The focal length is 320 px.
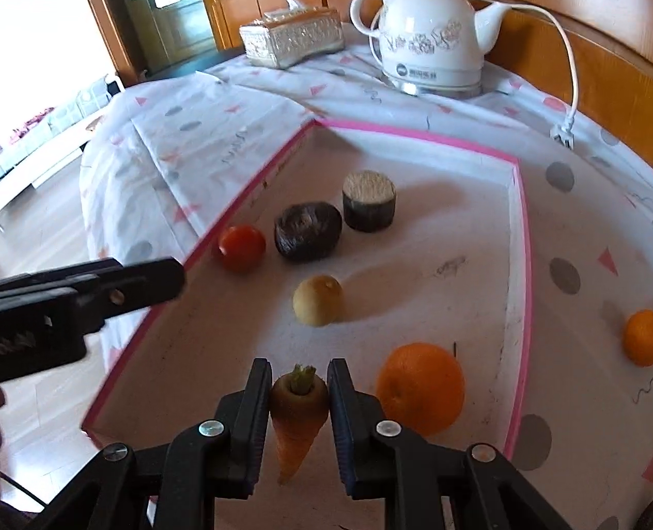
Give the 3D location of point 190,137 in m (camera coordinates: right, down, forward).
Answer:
(-0.166, -0.163, 0.350)

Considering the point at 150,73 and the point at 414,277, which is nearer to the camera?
the point at 414,277

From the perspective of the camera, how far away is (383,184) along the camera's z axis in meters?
0.202

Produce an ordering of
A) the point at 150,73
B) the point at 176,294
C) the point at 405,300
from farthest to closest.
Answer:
1. the point at 150,73
2. the point at 405,300
3. the point at 176,294

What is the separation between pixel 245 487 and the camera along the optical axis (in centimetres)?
5.7

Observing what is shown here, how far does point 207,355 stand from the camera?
164 mm

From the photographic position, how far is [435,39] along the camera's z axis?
0.298 meters

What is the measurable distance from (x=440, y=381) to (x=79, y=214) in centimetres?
166.4

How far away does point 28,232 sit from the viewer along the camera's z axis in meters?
1.216

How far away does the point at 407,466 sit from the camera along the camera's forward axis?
0.194ft

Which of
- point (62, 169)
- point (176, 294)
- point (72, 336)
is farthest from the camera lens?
point (62, 169)

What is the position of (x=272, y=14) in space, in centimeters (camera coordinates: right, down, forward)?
(-8.6, -47.1, 45.0)

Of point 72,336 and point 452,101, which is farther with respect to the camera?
point 452,101

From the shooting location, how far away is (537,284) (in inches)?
6.96

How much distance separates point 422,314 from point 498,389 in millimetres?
60

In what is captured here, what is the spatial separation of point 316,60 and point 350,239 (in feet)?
1.525

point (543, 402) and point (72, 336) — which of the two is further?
point (543, 402)

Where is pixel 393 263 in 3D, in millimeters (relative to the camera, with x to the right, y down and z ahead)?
(41, -1, 193)

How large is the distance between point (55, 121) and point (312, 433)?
236.7 centimetres

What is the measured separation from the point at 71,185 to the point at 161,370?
198.7 cm

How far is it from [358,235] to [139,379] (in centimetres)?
16.2

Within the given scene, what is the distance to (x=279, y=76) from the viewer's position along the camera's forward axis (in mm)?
451

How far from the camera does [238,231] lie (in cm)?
18.7
